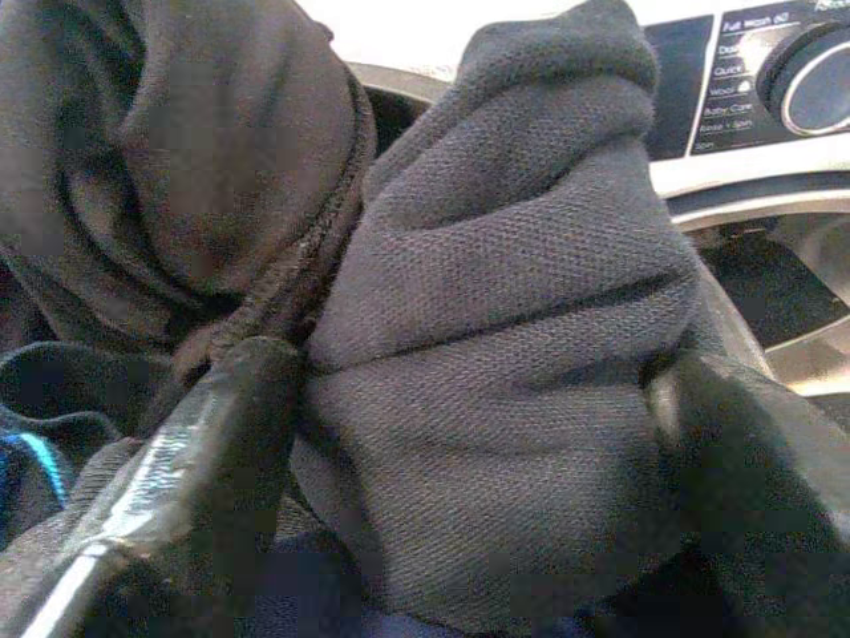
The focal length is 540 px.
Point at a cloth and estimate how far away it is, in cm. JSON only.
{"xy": [476, 452], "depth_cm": 8.4}
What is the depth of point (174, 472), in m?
0.061
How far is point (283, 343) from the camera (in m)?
0.099
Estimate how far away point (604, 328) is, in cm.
8.2
